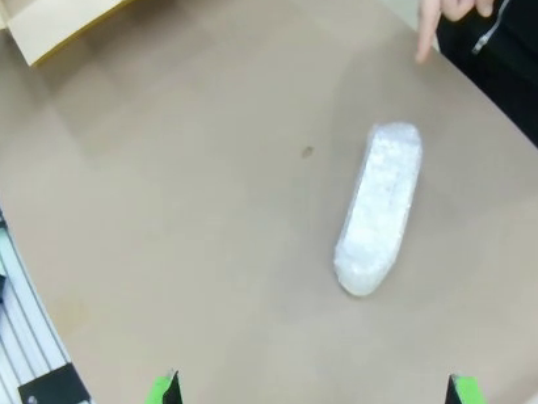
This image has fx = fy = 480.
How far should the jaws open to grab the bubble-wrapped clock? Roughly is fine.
55 mm

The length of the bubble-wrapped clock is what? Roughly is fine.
185 mm

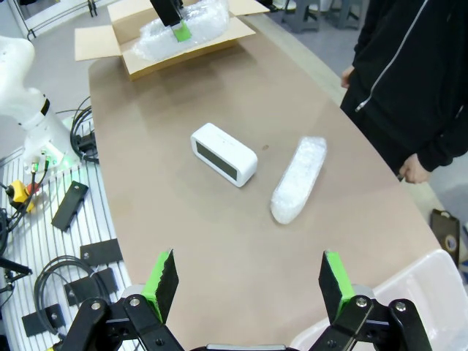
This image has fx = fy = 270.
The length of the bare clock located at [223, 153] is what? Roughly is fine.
140 mm

